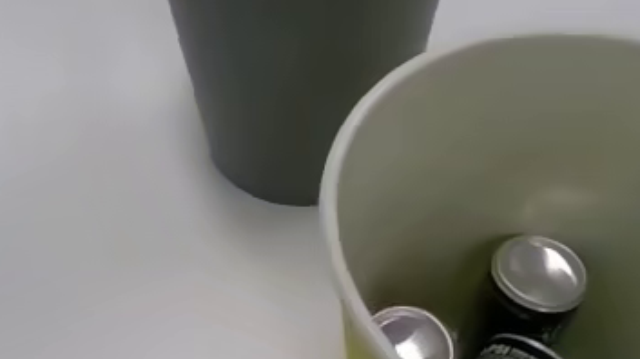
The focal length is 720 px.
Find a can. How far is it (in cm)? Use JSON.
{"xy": [539, 287], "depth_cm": 37.2}
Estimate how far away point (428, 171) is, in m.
0.34
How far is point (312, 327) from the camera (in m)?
0.48
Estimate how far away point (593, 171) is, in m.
0.35
